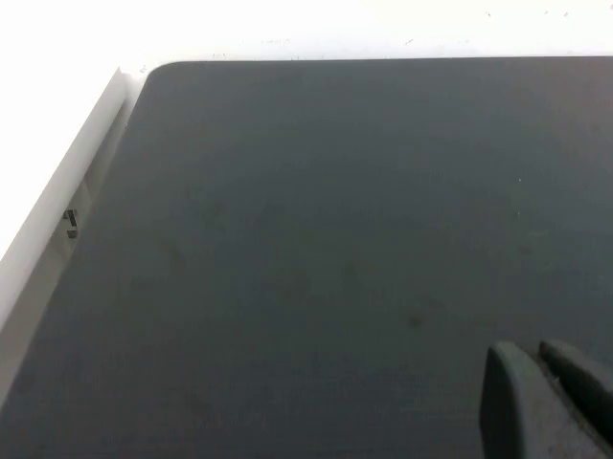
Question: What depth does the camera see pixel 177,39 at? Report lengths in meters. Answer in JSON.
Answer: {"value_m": 0.561}

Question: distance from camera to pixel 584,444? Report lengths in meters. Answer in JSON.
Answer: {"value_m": 0.077}

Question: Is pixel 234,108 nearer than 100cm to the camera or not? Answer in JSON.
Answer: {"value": true}

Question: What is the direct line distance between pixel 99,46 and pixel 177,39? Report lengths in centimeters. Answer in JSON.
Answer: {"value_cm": 7.5}

